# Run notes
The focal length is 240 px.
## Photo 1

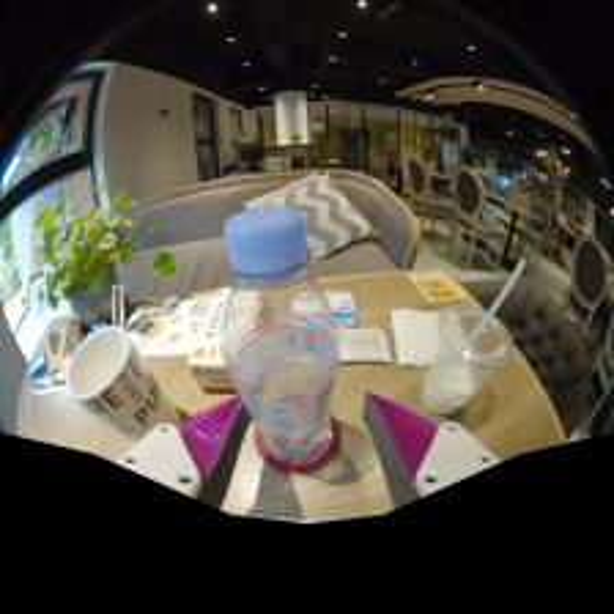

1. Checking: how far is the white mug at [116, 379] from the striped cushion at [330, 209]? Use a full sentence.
The segment joining the white mug at [116, 379] and the striped cushion at [330, 209] has a length of 105.4 cm.
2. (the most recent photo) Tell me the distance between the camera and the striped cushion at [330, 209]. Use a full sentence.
From where the picture was taken, the striped cushion at [330, 209] is about 102.9 cm away.
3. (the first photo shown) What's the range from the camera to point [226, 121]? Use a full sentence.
From the lens, point [226, 121] is about 349.8 cm away.
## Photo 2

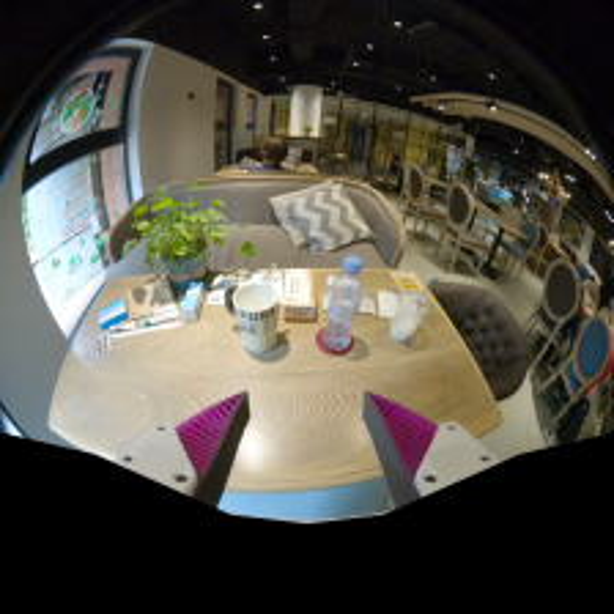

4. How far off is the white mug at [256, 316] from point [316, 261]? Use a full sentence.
Measured point to point, point [316, 261] and the white mug at [256, 316] are 86.9 cm apart.
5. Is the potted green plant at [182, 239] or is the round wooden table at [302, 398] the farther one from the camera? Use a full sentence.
Between the potted green plant at [182, 239] and the round wooden table at [302, 398], the more distant from the lens is the potted green plant.
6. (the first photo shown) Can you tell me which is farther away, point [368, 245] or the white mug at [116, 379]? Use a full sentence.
Of the two, point [368, 245] and the white mug at [116, 379], the farther is point [368, 245].
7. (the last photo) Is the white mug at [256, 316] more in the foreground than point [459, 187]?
Yep.
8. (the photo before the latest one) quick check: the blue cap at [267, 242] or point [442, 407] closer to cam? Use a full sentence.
Looking at the blue cap at [267, 242] and point [442, 407], what sits nearer the lens is the blue cap at [267, 242].
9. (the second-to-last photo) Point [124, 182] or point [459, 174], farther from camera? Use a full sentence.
Between point [459, 174] and point [124, 182], the one that lies farther from the camera is point [459, 174].
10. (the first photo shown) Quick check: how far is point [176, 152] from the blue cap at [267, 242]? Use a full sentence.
A straight line from point [176, 152] to the blue cap at [267, 242] would be 307.2 cm long.
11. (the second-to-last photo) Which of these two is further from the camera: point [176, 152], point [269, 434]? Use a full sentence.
Comparing point [269, 434] and point [176, 152], the more distant object is point [176, 152].
